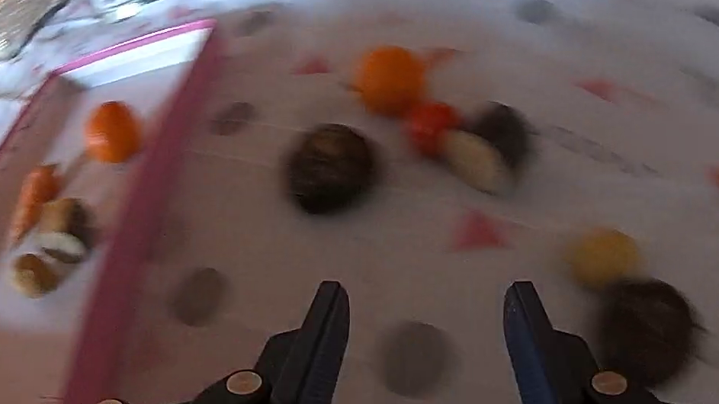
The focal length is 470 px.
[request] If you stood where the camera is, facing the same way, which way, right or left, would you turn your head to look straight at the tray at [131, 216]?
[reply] left
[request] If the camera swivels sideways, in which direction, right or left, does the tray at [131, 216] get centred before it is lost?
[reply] left
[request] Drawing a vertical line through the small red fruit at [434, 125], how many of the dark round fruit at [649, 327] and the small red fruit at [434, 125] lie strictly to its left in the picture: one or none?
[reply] none
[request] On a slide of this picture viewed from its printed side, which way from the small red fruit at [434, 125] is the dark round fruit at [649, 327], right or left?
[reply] right
